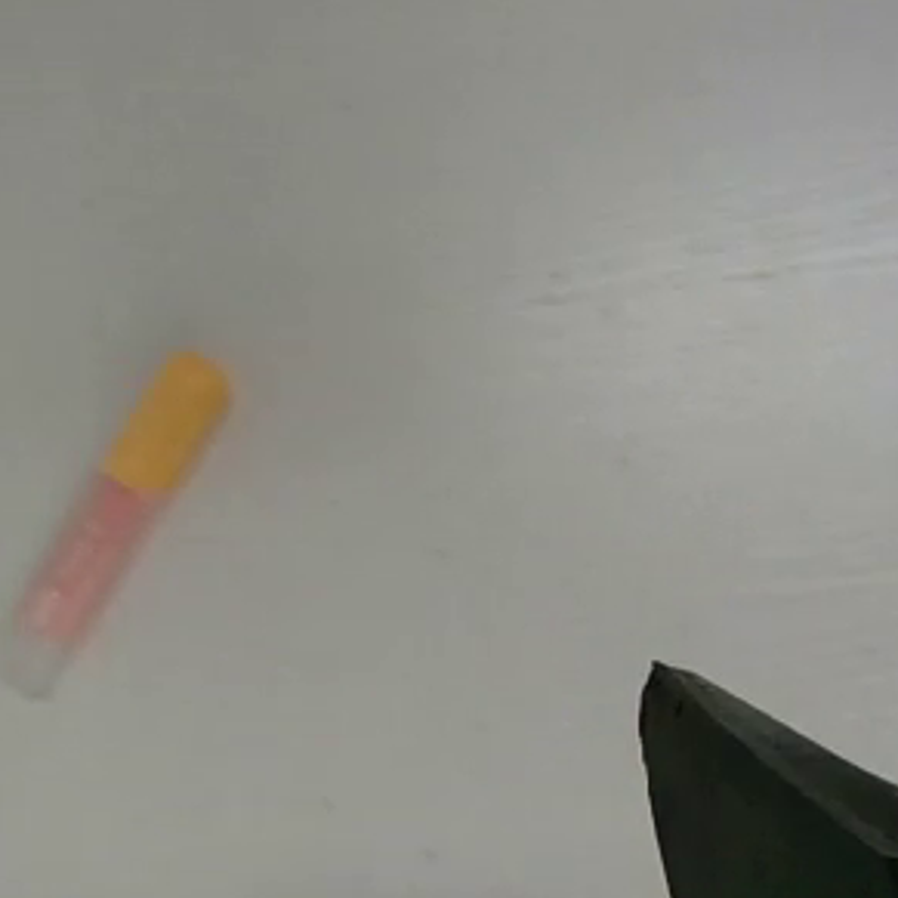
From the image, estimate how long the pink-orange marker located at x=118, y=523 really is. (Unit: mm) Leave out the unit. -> 122
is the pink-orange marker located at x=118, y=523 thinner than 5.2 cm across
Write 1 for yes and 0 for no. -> 1
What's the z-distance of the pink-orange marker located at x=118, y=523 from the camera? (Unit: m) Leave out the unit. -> 0.379
